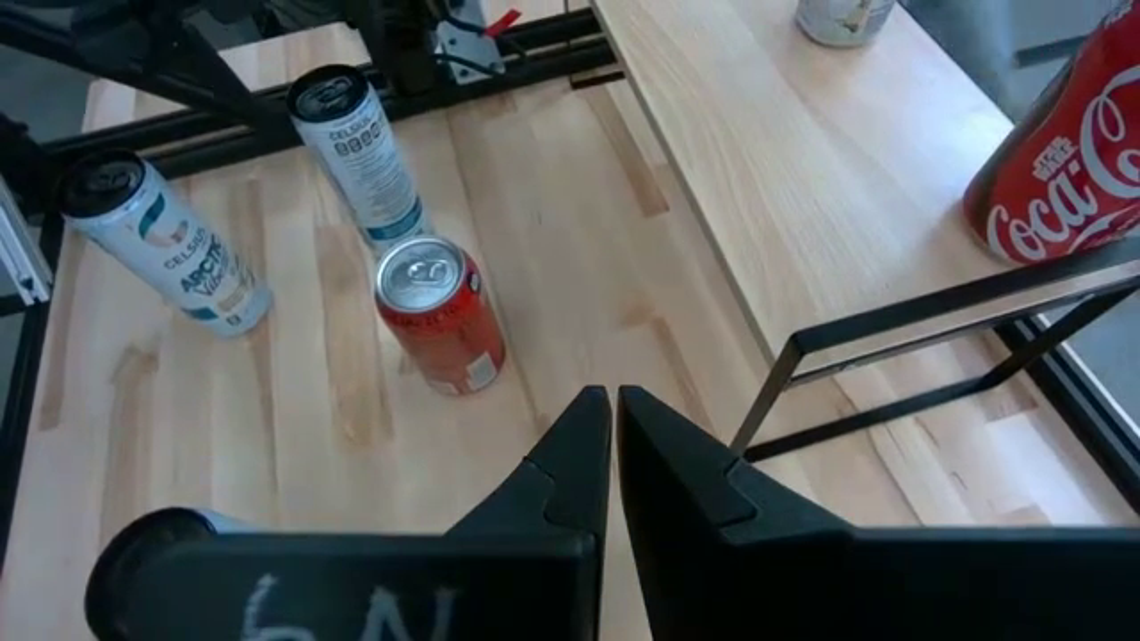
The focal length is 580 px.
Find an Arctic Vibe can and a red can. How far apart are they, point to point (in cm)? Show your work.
Arctic Vibe can: at (342, 123), depth: about 36.7 cm
Red can: at (1051, 203), depth: about 24.7 cm
Difference across the image: about 36.0 cm
Depth difference = 36.7 - 24.7 = 12.0 cm
Distance = sqrt(difference across the image^2 + depth difference^2) = sqrt(36.0^2 + 12.0^2) = 37.9 cm
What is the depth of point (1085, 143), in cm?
22.5
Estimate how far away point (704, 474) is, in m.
0.070
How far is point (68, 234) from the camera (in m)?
0.538
